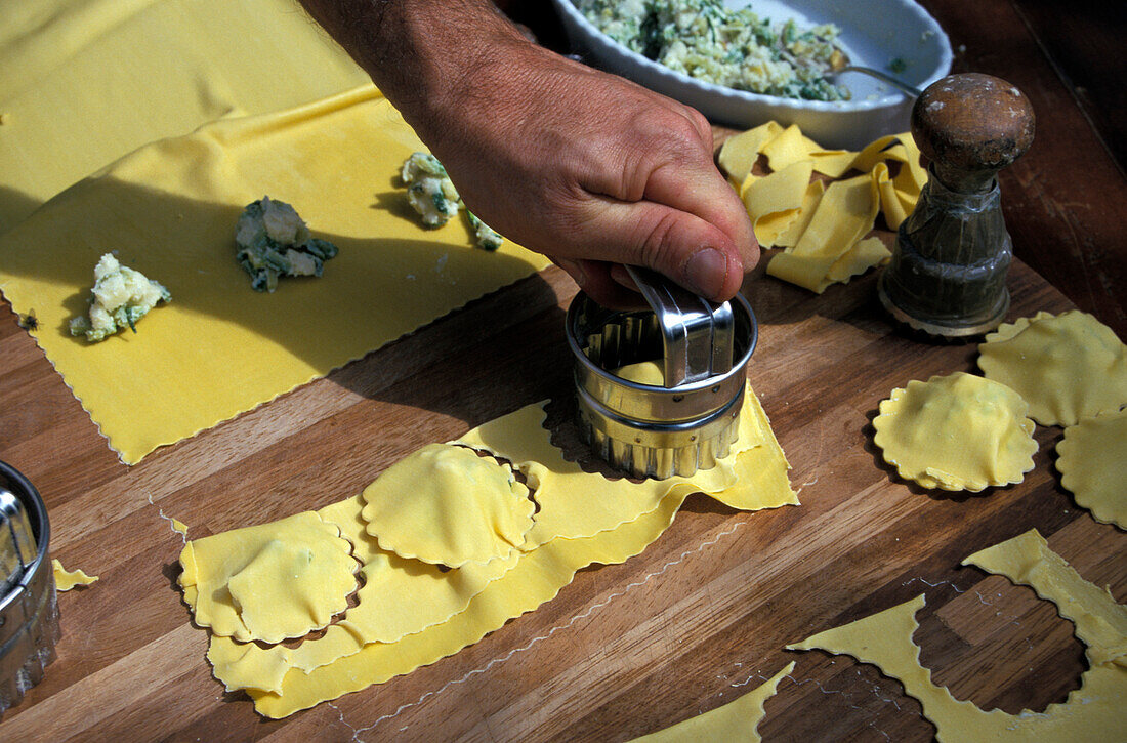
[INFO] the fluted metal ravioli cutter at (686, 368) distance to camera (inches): 23
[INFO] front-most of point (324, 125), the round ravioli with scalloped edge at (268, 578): round ravioli with scalloped edge at (268, 578)
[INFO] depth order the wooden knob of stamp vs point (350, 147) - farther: point (350, 147)
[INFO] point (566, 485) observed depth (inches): 24
